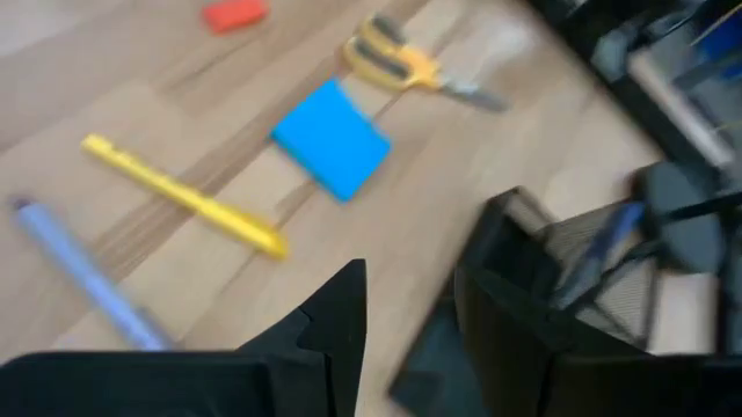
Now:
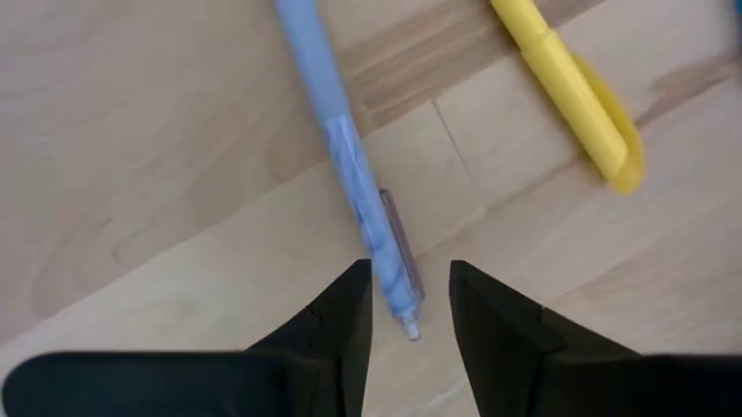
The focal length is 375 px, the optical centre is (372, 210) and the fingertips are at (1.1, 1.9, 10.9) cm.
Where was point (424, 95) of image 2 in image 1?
[148, 252]
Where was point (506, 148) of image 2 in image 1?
[211, 261]
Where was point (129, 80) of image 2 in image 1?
out of view
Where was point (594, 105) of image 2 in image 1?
[246, 226]
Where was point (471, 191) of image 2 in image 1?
[200, 290]
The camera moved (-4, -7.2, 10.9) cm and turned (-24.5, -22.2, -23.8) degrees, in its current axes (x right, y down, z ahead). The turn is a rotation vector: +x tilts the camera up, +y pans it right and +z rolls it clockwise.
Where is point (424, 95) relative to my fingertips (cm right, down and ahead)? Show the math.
In image 1: (148, 252)
Lens distortion: small
Corrected for the turn = (148, 252) rotated by (24.5, 22.2, 23.8) degrees = (337, 33)
Parallax in x = 337 - 424 = -87 px
Pixels from centre = 337 - 372 = -35 px
Depth = (focal length × move right - pixels from centre × move ahead) / parallax = (375 × (-4) - (-35) × 10.9) / (-87) = (-1500 - (-381.5)) / (-87) = -1118.5 / (-87) = 12.9 cm
Right of the camera = (x - centre x) × depth / focal length = (424 - 372) × 12.9 / 375 = 1.8 cm
Down from the camera = (y - centre y) × depth / focal length = (95 - 210) × 12.9 / 375 = -4.0 cm
From the fingertips = (right, down, depth) - fingertips = (1.8, -4.0, 12.9) - (1.1, 1.9, 10.9) = (0.7, -5.9, 2.0) cm
Is that point where the fingertips would close? no
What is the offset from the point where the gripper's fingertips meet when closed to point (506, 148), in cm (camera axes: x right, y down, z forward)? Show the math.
In image 1: (211, 261)
Lens distortion: small
Corrected for the turn = (211, 261) rotated by (24.5, 22.2, 23.8) degrees = (386, 63)
Parallax in x = 386 - 506 = -120 px
Pixels from centre = 386 - 372 = 14 px
Depth = (focal length × move right - pixels from centre × move ahead) / parallax = (375 × (-4) - 14 × 10.9) / (-120) = (-1500 - 152.6) / (-120) = -1652.6 / (-120) = 13.8 cm
Right of the camera = (x - centre x) × depth / focal length = (506 - 372) × 13.8 / 375 = 4.9 cm
Down from the camera = (y - centre y) × depth / focal length = (148 - 210) × 13.8 / 375 = -2.3 cm
From the fingertips = (right, down, depth) - fingertips = (4.9, -2.3, 13.8) - (1.1, 1.9, 10.9) = (3.8, -4.2, 2.9) cm
Is that point where the fingertips would close? no
